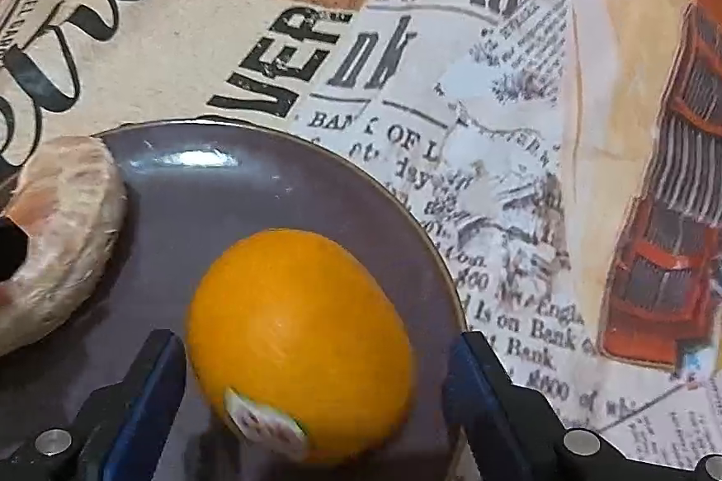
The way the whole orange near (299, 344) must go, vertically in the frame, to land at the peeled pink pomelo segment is up.
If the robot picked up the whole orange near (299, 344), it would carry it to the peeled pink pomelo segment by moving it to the left in the frame.
